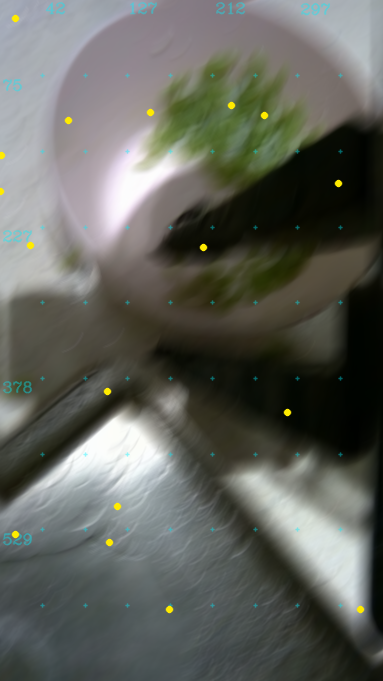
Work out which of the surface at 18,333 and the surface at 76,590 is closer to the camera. the surface at 18,333
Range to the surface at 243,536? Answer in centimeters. 35.8 cm
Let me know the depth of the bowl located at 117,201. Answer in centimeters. 15.7 cm
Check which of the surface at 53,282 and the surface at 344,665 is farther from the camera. the surface at 344,665
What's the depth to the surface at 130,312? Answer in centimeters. 16.5 cm
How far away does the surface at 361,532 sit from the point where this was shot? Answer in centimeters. 16.6 cm
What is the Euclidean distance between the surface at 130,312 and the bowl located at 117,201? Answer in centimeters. 5.0 cm
